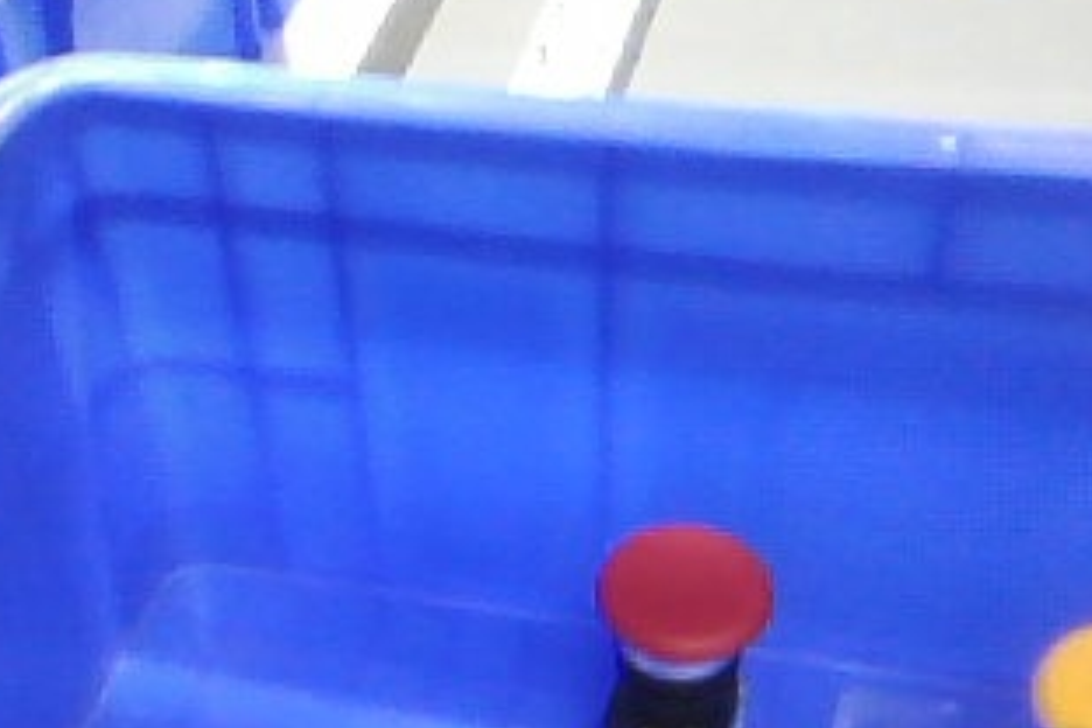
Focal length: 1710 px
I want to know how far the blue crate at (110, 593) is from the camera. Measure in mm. 459mm
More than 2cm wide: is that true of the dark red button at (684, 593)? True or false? true
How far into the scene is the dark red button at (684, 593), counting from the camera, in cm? 36.7cm
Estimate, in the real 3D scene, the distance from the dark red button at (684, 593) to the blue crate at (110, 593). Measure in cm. 16.4cm
